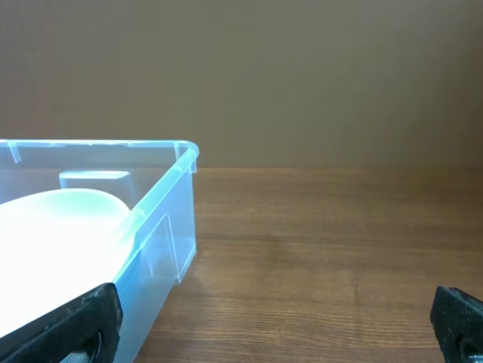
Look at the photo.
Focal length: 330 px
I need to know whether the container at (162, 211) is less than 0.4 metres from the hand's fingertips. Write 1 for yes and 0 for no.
1
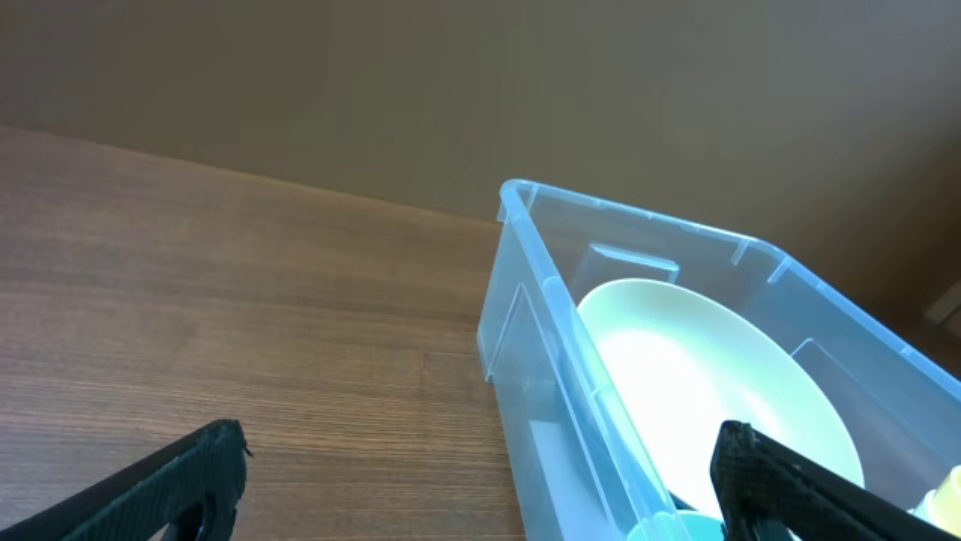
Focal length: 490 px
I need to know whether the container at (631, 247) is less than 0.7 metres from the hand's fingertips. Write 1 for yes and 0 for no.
1
